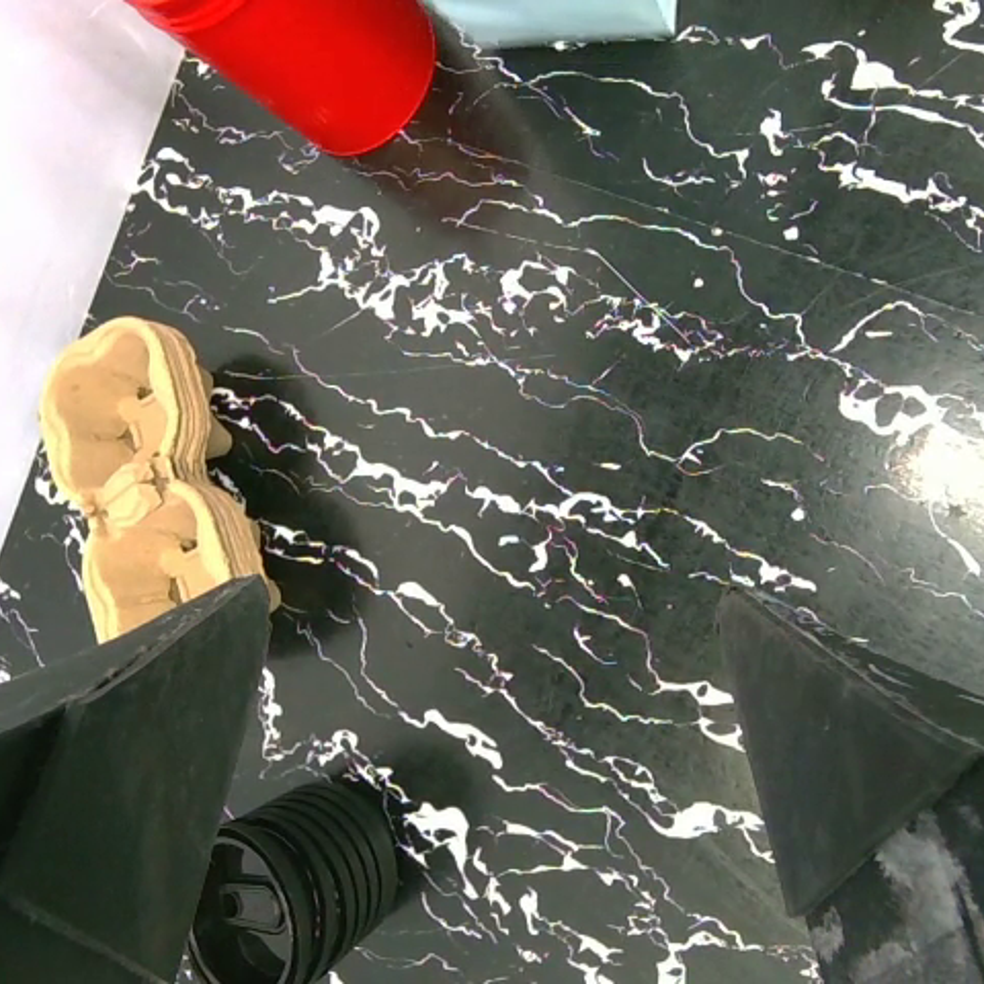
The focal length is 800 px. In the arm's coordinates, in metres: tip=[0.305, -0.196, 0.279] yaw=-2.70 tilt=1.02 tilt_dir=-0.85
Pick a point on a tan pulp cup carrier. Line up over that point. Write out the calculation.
Tan pulp cup carrier: at (132, 431)
Where the gripper would land: (716, 589)
Offset right in the picture ≈ -0.361 m
Offset up in the picture ≈ 0.094 m
Picture right, in the arm's axes = (cos(yaw), sin(yaw)) = (cos(-2.70), sin(-2.70)) = (-0.904, -0.427)
Picture up, in the arm's axes = (-sin(yaw), cos(yaw)) = (0.427, -0.904)
Move = offset right × picture right + offset up × picture up = -0.361 × (-0.904, -0.427) + 0.094 × (0.427, -0.904) = (0.366, 0.069) m
New position = tip + move = (0.305, -0.196) + (0.366, 0.069) = (0.671, -0.127) m
Distance to move = √(0.366² + 0.069²) = 0.372 m
Lined up before the move (within 0.02 m)? 0.372 ≥ 0.02, so no
